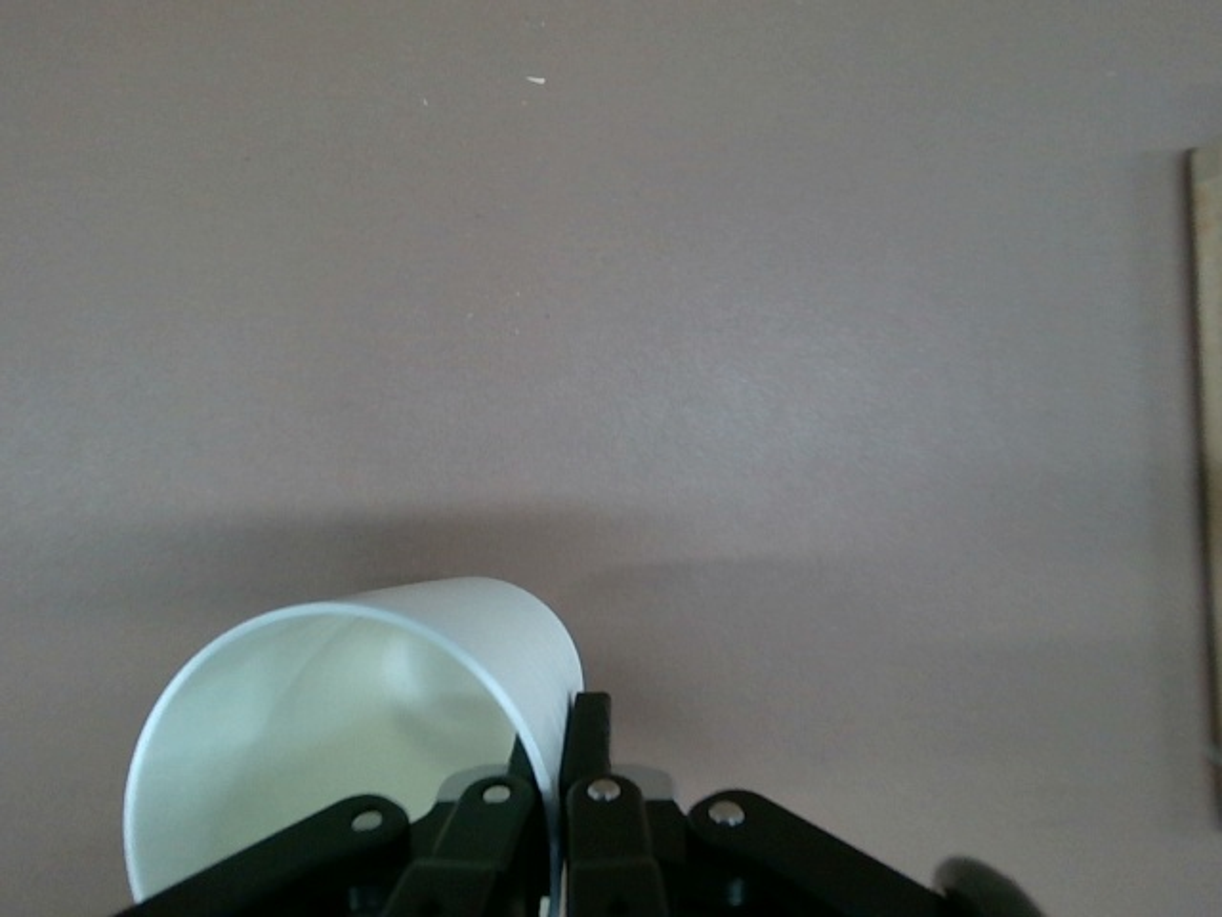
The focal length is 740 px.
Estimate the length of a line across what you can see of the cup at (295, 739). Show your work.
Physical size ~ 7.9 cm
Endpoints: (137, 743), (561, 734)
Size in pixels = sqrt((561 - 137)**2 + (743 - 734)**2) = 424 px
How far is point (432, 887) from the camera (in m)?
0.088
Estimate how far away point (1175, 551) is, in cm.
25.2
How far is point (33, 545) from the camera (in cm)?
24.8
